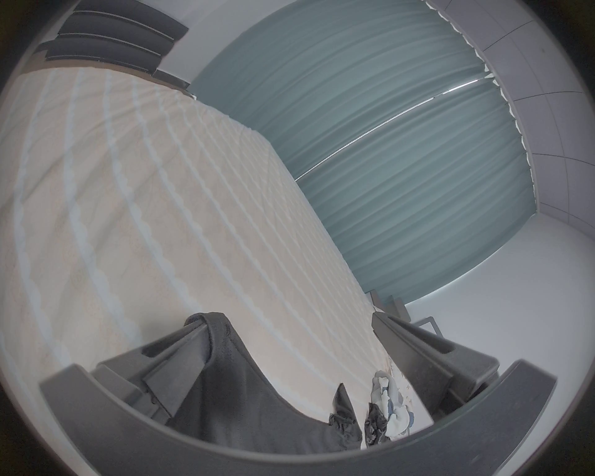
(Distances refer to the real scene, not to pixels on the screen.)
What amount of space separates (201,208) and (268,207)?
0.829 ft

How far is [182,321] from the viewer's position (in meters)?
0.15

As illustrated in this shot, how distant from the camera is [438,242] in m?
1.21

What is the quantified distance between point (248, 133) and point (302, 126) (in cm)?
65.4

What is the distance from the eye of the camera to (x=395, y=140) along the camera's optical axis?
1.03 meters

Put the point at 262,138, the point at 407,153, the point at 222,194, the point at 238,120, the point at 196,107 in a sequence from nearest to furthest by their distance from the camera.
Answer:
the point at 222,194 → the point at 196,107 → the point at 262,138 → the point at 407,153 → the point at 238,120

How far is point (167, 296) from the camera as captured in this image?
5.79 inches

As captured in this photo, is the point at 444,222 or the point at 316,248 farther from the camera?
the point at 444,222

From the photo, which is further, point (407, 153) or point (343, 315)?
point (407, 153)

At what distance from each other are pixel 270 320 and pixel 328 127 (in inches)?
53.82

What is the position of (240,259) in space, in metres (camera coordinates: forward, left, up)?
(0.283, 0.103, -0.039)

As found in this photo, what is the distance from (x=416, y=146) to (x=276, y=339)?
154.6 cm

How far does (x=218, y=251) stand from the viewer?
0.814ft

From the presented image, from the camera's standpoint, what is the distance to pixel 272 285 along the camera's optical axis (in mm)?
325

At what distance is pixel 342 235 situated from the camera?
140.3cm

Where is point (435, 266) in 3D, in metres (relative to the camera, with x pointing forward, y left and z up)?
(1.291, -1.401, -0.296)

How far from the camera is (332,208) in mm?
1342

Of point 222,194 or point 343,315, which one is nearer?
point 222,194

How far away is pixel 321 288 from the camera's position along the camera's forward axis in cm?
53.2

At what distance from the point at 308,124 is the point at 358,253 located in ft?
3.96

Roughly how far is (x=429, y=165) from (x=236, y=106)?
178.8cm

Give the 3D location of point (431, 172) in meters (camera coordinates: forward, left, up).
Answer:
(1.032, -1.123, 0.545)

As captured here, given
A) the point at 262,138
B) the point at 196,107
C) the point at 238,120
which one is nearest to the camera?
the point at 196,107
